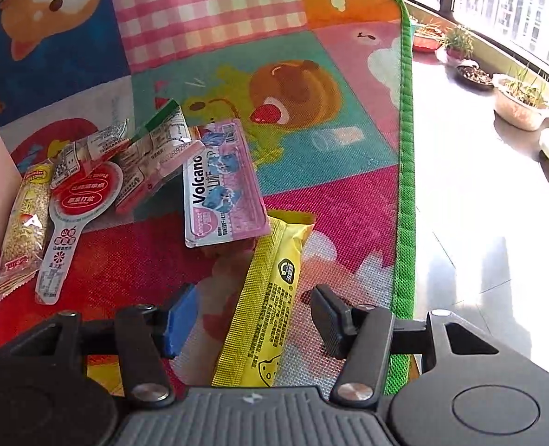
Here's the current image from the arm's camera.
Input: So how far away from us is point <332, 190> in this picture?
Output: Around 22.4 centimetres
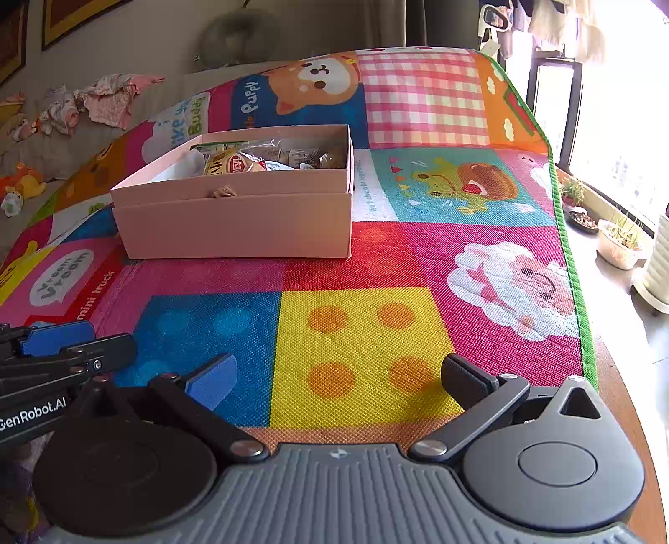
Input: So how far away from us is point <287, 296> in this picture?
Output: Around 20.0 centimetres
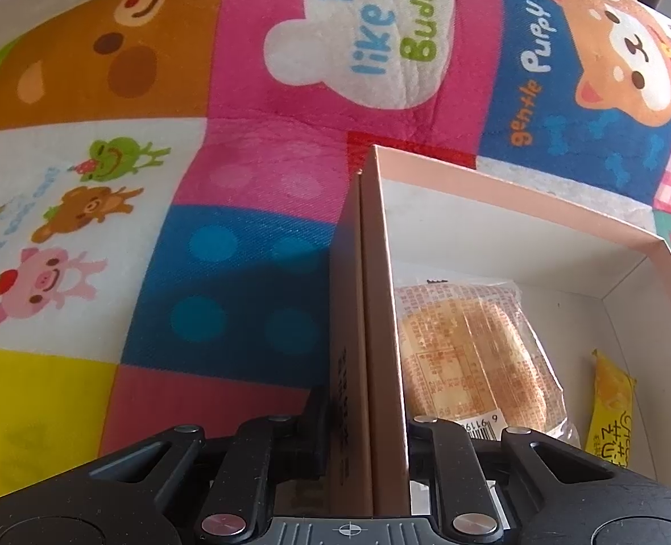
Input: So how far away from us is point <348, 284> in this picture?
Output: Around 14.9 centimetres
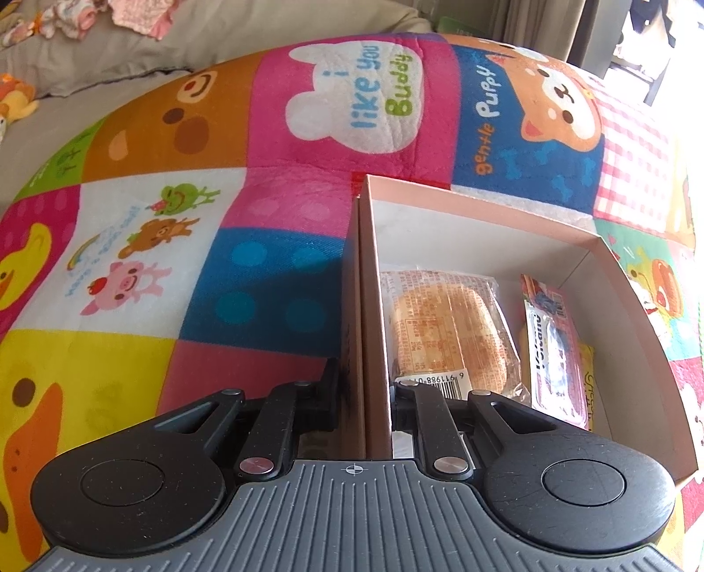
Input: So how far away from us is point <233, 317> in this picture?
Output: Around 17.4 centimetres
